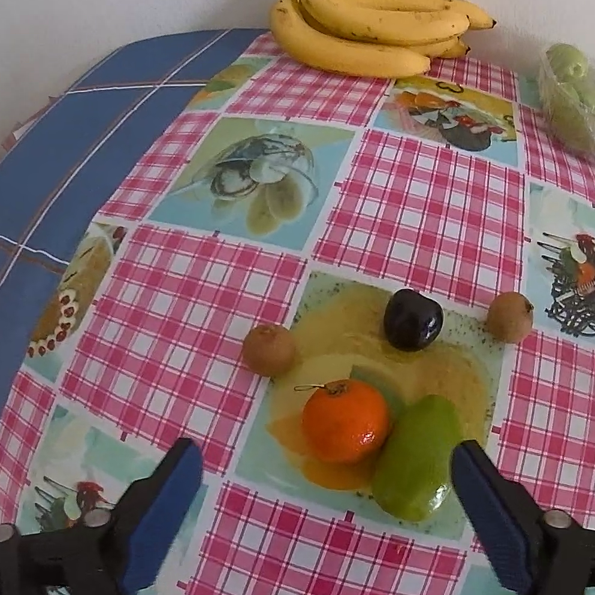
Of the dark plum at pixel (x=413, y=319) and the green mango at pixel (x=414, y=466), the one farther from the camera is the dark plum.
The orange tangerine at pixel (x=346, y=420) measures 4 cm across.
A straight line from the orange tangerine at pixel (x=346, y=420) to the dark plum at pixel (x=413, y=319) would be 6 cm long.
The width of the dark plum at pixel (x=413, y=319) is 3 cm.
